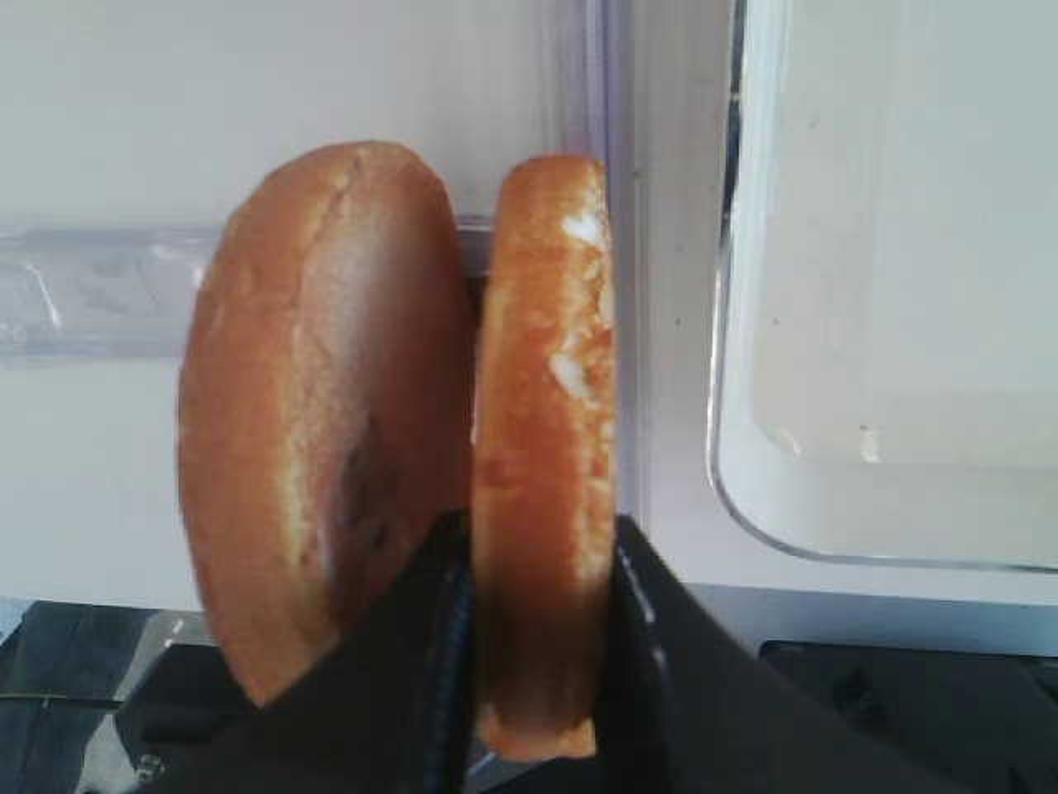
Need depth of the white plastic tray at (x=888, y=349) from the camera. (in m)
0.182
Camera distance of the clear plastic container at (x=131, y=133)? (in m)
0.183
